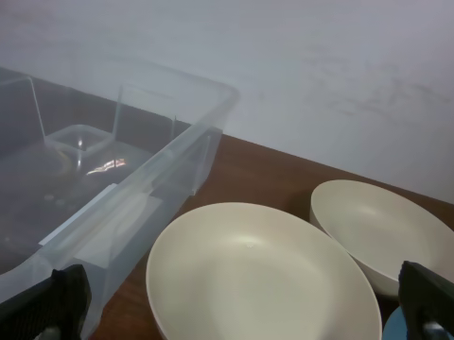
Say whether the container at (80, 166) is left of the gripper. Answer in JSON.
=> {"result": true}
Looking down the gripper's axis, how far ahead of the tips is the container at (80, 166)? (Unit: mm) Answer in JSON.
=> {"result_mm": 310}
